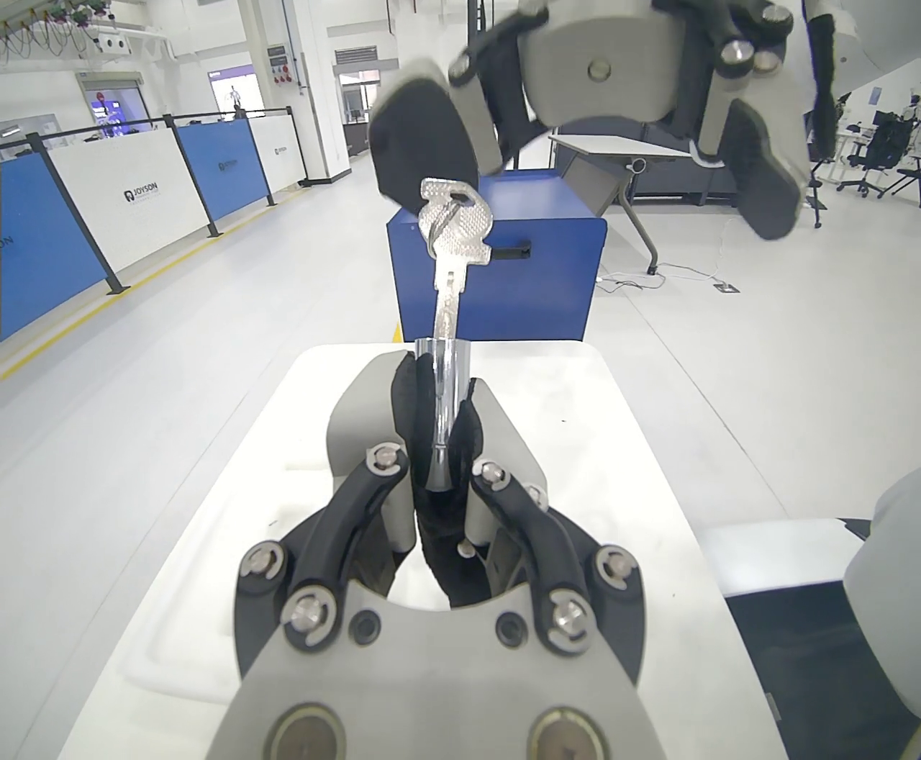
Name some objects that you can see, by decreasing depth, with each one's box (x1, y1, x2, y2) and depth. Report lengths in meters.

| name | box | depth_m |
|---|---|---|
| white barrier panel | [249, 114, 305, 192] | 4.749 |
| blue barrier panel | [178, 119, 268, 220] | 3.796 |
| white barrier panel | [50, 128, 208, 272] | 2.813 |
| white folding table | [550, 135, 691, 274] | 2.276 |
| blue barrier panel | [387, 170, 607, 341] | 0.680 |
| white folding table | [60, 342, 786, 760] | 0.259 |

